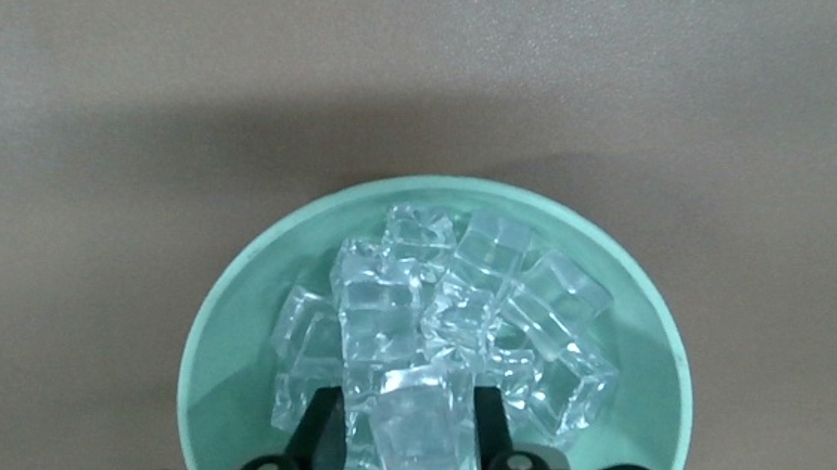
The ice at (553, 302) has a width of 26 mm.
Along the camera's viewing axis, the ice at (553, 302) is 172 mm out.
